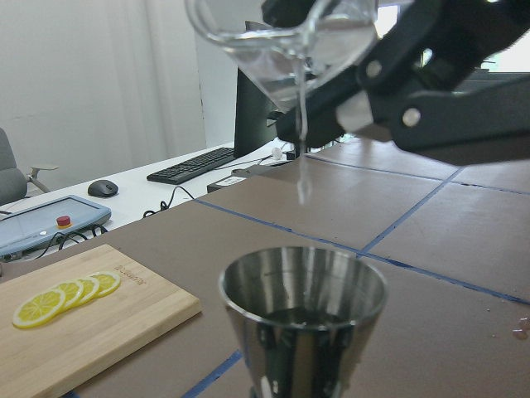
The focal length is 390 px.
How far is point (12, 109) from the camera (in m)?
2.19
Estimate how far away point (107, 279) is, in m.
0.50
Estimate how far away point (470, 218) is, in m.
0.67
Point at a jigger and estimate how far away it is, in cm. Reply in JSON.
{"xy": [304, 306], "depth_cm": 14.0}
